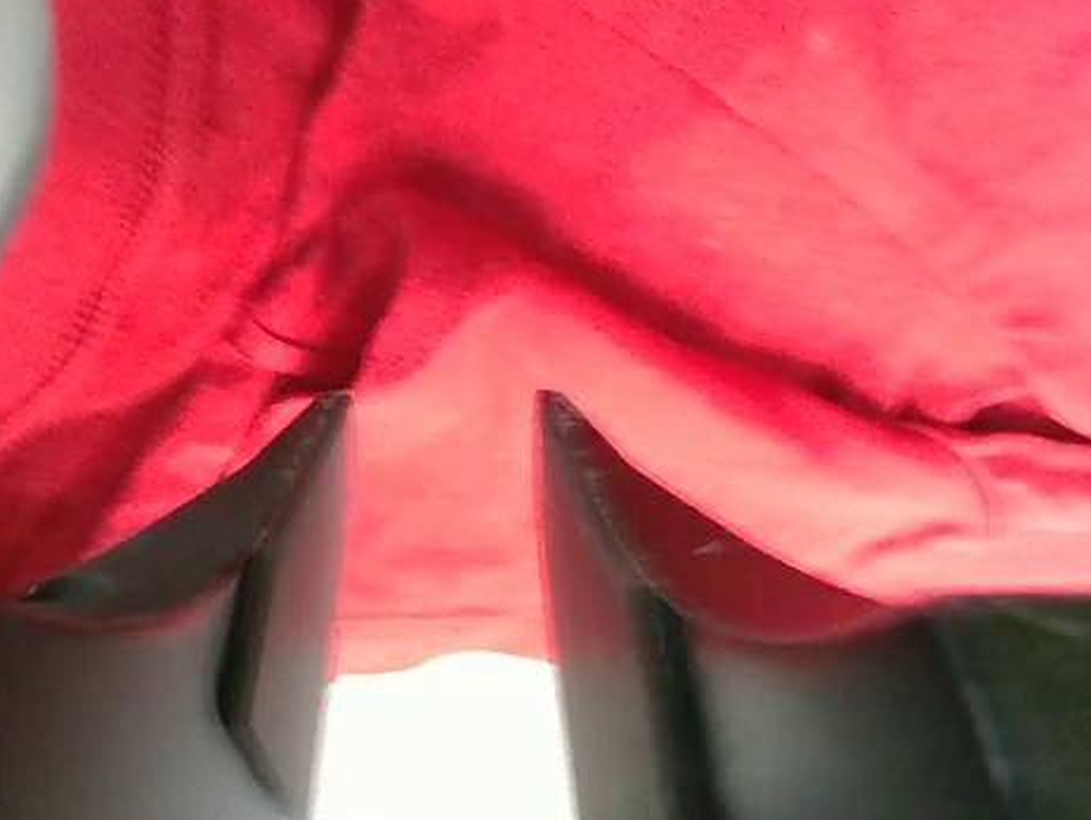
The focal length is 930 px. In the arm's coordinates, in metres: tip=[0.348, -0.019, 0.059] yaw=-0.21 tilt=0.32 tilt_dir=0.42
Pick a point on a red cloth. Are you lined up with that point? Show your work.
Red cloth: at (660, 86)
Going straight down, the gripper lands at: (416, 347)
Gap right in the image ≈ 0.049 m
Gap up in the image ≈ 0.035 m
Image right, in the arm's axes = (cos(yaw), sin(yaw)) = (cos(-0.21), sin(-0.21)) = (0.978, -0.208)
Image up, in the arm's axes = (-sin(yaw), cos(yaw)) = (0.208, 0.978)
Move = gap right * image right + gap up * image up = 0.049 * (0.978, -0.208) + 0.035 * (0.208, 0.978) = (0.055, 0.024) m
Goal = tip + move = (0.348, -0.019) + (0.055, 0.024) = (0.403, 0.005) m
Distance to move = sqrt(0.055^2 + 0.024^2) = 0.060 m
Lined up (within 0.02 m)? 0.060 >= 0.02, so no
